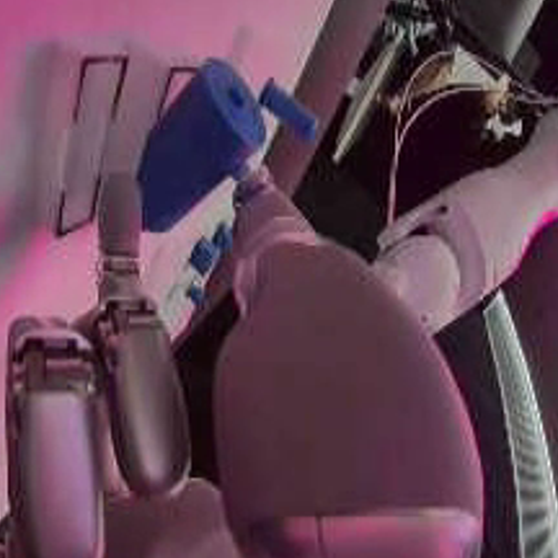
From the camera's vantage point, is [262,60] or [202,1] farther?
[262,60]

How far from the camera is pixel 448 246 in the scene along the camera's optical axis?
1.204 ft

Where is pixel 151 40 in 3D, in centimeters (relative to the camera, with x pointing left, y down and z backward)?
(4.4, -7.2, -11.1)

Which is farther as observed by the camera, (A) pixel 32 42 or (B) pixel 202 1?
(B) pixel 202 1

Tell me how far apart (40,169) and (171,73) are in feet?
0.173

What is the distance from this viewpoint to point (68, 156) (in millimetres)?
90

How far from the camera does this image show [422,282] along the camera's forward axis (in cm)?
35.2

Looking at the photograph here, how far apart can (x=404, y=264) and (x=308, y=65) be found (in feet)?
0.603

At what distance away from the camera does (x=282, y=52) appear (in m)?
0.234

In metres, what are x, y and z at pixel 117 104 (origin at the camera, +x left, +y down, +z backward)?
(0.049, -0.045, -0.096)

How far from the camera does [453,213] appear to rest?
1.222 ft

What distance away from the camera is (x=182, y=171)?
11.8cm

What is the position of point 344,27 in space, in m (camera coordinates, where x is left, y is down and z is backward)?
(-0.088, -0.231, -0.371)

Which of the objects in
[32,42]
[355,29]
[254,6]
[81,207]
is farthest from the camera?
[355,29]

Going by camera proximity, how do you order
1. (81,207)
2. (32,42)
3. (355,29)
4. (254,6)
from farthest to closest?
(355,29)
(254,6)
(81,207)
(32,42)

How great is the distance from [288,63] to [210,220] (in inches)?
4.76

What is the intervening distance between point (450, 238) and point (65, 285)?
1.211 feet

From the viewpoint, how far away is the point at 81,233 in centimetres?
13.4

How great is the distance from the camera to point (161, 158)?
0.387ft

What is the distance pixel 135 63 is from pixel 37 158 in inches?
1.60

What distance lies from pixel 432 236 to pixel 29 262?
37.1 centimetres

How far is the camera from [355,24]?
1.360 ft

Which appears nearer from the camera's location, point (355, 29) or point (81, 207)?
point (81, 207)
